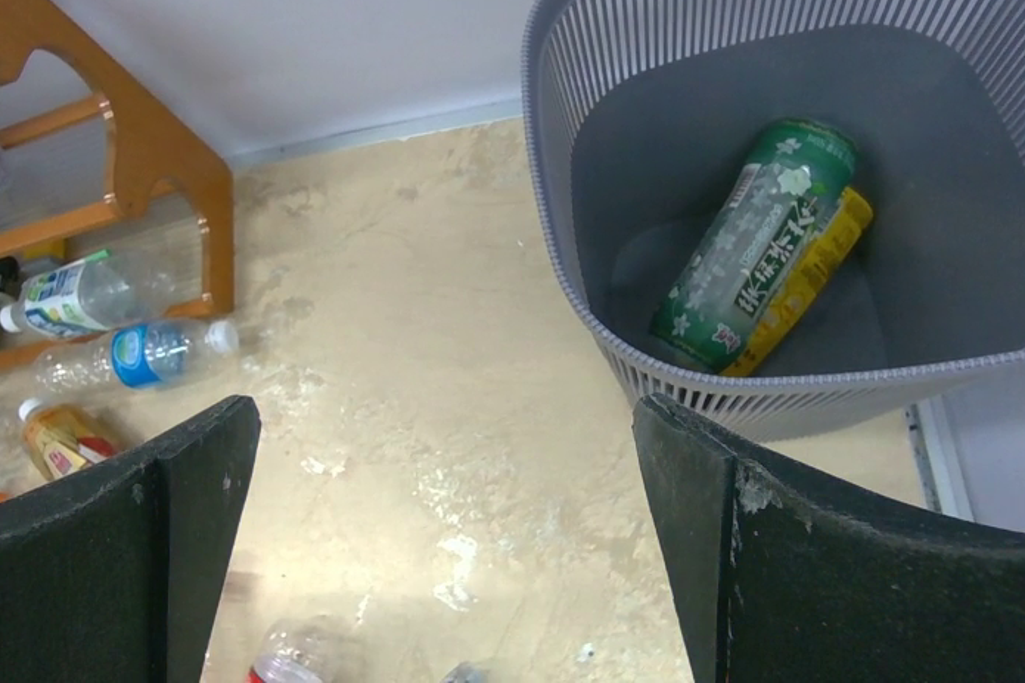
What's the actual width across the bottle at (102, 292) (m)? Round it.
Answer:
~0.07 m
